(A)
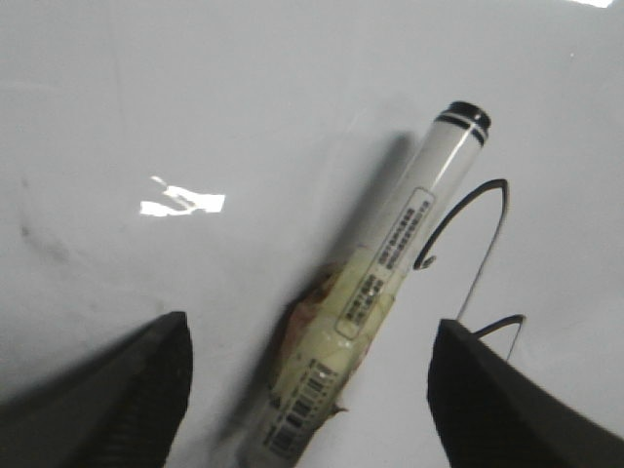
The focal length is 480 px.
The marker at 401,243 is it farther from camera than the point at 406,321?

Nope.

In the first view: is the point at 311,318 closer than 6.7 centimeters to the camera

Nope.

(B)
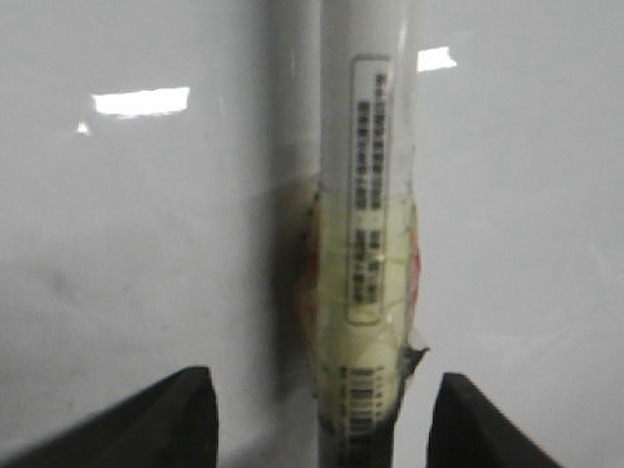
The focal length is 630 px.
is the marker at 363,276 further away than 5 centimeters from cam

Yep.

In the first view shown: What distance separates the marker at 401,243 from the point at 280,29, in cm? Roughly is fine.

6 centimeters.

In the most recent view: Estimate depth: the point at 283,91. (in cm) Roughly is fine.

11 centimeters.

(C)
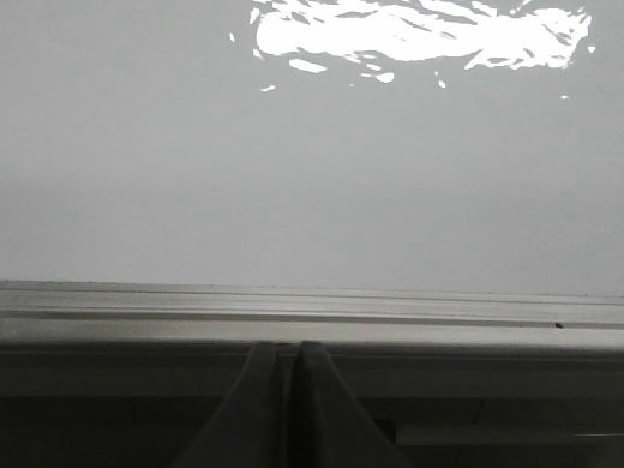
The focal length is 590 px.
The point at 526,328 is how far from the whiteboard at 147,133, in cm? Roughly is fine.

14 centimeters.

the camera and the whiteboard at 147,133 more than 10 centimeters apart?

Yep.

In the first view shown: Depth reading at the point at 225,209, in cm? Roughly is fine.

12 centimeters.

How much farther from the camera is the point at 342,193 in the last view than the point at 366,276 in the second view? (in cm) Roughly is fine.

10 centimeters.

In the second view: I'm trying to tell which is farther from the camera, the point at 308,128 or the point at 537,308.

The point at 537,308.

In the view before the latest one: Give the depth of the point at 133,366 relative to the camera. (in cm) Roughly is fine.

11 centimeters.

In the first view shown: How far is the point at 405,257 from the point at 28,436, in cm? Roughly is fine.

9 centimeters.

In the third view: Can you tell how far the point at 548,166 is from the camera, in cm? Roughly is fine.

21 centimeters.

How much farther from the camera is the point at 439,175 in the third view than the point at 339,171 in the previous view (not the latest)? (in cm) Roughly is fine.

11 centimeters.

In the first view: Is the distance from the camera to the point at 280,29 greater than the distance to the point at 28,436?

Yep.

